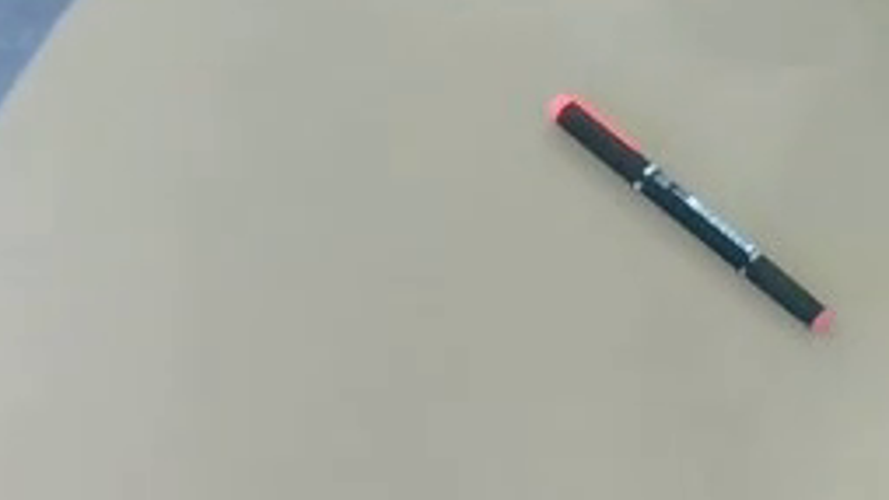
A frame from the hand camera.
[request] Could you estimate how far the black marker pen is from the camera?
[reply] 49.0 cm
